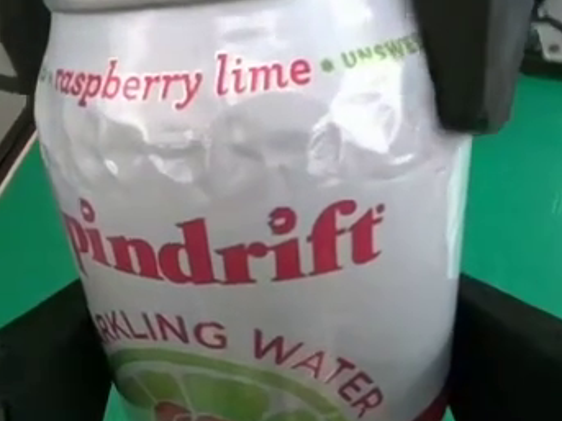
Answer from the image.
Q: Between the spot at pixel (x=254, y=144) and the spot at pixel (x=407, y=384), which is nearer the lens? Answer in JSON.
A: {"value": "spot at pixel (x=254, y=144)"}
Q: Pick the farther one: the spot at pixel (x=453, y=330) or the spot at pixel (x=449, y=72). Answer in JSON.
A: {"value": "spot at pixel (x=453, y=330)"}
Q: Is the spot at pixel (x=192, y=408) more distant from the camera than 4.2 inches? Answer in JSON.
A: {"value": false}
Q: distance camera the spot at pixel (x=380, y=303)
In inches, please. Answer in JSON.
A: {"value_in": 2.8}
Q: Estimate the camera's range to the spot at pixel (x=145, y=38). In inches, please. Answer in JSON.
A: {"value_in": 2.3}
